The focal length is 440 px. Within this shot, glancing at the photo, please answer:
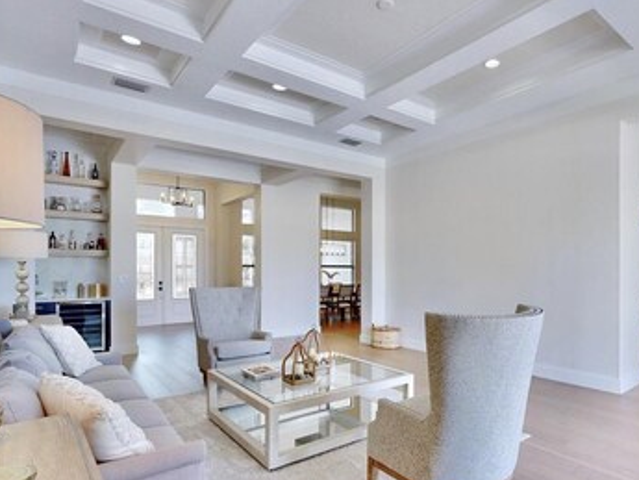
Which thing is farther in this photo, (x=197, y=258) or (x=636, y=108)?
(x=197, y=258)

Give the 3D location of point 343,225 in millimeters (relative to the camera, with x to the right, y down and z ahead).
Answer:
(732, -337, 11183)

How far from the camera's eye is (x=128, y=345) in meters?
6.36

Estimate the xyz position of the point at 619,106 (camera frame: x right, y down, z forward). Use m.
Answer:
(2.82, -1.25, 3.76)

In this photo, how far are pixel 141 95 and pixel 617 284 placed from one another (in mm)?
4903

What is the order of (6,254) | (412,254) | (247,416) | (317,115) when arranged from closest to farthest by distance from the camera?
(247,416), (6,254), (317,115), (412,254)

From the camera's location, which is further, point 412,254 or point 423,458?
point 412,254

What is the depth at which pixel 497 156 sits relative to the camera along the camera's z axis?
4.99m

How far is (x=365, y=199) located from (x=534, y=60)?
11.2 feet

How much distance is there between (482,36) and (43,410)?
3.42 m

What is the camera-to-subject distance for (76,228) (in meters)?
6.80

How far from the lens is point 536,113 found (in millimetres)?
4442

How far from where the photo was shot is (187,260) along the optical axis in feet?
32.2

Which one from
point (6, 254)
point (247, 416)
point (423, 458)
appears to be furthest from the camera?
point (6, 254)

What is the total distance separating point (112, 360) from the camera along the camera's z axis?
12.9 feet

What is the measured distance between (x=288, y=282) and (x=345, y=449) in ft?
17.1

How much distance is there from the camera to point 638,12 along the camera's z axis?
2.71m

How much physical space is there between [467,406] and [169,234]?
28.3 ft

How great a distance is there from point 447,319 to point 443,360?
19cm

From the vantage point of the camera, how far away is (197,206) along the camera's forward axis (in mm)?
9887

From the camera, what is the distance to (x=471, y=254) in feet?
17.4

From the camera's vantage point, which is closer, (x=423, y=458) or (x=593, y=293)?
(x=423, y=458)

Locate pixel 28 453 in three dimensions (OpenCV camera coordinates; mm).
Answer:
(-771, 590, 1328)
